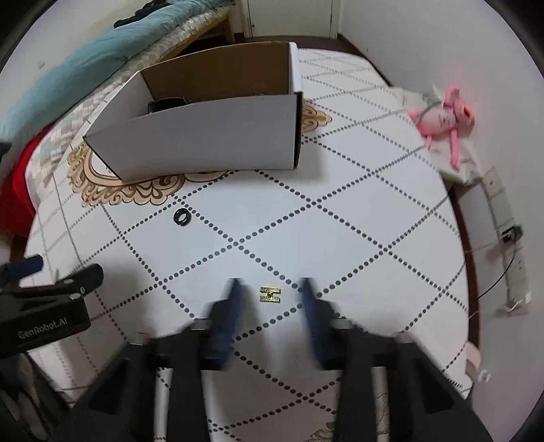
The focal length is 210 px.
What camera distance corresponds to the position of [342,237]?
0.445ft

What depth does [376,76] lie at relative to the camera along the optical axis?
0.745 feet

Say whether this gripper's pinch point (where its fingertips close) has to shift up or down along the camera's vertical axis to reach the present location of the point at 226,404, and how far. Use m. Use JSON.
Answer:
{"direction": "down", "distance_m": 0.073}

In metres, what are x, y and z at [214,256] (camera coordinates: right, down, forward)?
(-0.037, 0.017, 0.135)

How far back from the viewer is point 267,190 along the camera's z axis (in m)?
0.153

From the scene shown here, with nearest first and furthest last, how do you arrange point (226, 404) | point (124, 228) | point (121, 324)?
1. point (226, 404)
2. point (121, 324)
3. point (124, 228)

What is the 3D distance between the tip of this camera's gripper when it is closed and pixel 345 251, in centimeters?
5.3

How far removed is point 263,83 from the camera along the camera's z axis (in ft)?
0.605

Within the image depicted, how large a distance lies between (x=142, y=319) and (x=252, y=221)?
10.8cm

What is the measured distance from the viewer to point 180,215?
0.488ft

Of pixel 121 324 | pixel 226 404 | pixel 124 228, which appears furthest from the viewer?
pixel 124 228

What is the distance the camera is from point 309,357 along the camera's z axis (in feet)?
0.354

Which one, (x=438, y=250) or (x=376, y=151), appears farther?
(x=376, y=151)

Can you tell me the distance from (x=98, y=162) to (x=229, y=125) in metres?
0.207

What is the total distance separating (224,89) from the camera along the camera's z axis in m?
0.191

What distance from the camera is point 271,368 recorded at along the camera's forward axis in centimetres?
10.6

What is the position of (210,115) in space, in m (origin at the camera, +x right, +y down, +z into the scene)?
(-0.036, -0.069, 0.109)

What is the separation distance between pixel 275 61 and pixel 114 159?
0.587 ft

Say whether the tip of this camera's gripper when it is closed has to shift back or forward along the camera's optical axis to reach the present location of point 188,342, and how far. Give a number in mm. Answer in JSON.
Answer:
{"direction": "back", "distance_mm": 61}

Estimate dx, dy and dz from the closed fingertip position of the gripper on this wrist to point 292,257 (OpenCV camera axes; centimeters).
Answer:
(1.3, -1.9, 0.3)

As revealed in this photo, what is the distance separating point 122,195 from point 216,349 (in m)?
0.172

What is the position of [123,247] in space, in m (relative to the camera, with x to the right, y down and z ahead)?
(-0.122, 0.014, 0.142)

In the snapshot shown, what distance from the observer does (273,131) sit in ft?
0.399

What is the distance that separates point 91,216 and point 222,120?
0.556ft

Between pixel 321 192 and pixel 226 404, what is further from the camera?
pixel 321 192

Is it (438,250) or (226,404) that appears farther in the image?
(438,250)

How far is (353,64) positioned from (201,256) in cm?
35.9
